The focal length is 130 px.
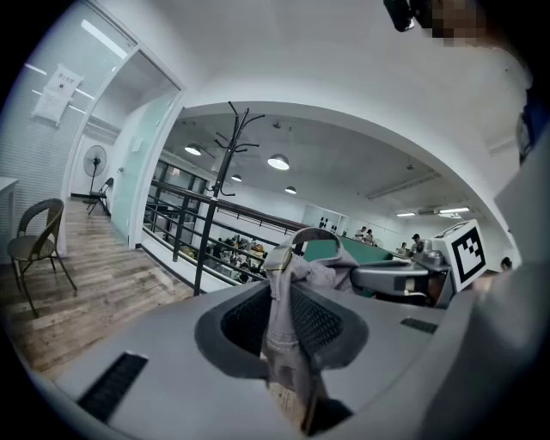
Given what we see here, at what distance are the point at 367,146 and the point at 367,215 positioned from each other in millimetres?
4452

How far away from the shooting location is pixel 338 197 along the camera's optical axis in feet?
20.351

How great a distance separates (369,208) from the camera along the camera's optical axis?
234.66 inches

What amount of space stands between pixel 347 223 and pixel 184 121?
8.363m

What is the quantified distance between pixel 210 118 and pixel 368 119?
4129 mm

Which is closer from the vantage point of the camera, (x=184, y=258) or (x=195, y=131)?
(x=184, y=258)

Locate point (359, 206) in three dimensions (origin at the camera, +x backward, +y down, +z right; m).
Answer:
(-6.060, -0.655, 4.341)

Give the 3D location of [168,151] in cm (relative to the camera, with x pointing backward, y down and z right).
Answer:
(-332.7, -228.1, -363.7)

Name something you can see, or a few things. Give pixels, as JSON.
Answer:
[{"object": "cap", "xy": [290, 314]}]

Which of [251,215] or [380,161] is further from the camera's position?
[380,161]

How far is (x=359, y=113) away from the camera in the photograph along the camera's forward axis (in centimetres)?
92.6

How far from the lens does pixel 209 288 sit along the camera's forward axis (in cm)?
110.0

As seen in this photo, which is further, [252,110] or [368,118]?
[252,110]

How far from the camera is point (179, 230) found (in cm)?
132.1

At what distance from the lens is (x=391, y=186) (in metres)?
4.045

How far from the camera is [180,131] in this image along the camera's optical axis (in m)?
3.470

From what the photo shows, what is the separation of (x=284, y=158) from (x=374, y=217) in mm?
6154

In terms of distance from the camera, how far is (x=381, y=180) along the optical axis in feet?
12.997
